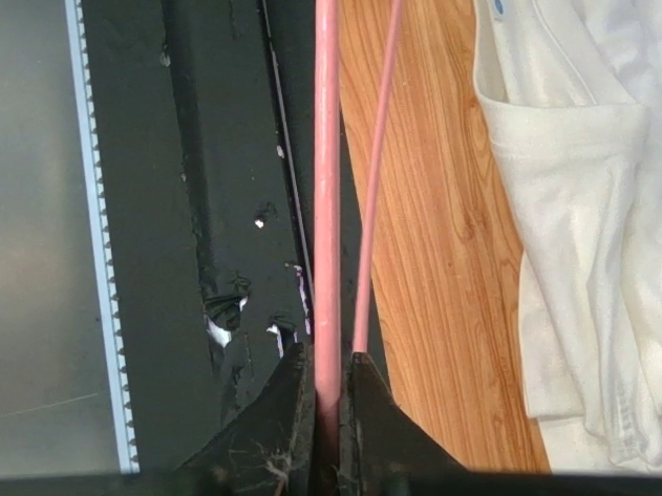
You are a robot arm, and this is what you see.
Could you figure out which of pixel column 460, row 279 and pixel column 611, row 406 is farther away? Pixel column 460, row 279.
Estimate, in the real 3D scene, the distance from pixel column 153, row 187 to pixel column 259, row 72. 9.4 cm.
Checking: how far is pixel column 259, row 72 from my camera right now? 41.6 cm.
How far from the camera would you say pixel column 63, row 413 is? 40.6 cm.
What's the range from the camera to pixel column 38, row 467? 40.4 cm.
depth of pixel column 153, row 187 41.6 cm.
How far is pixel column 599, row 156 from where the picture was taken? 31.4 cm.
